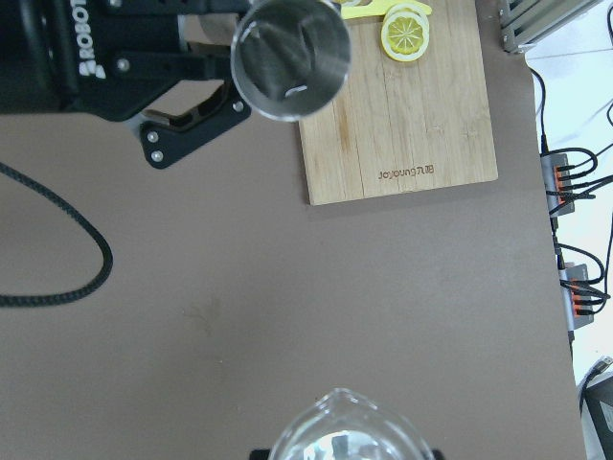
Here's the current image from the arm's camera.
Q: What's the depth of the point at 179,33 in this frame? I need it in millimetres. A rough figure will do.
A: 186mm
Q: depth of the point at 355,101
I need it in millimetres. A rough figure will do.
A: 530mm
Q: How far into the scene is the point at 85,186, counting from the camera? I need it in millimetres. A rough figure will do.
A: 506mm
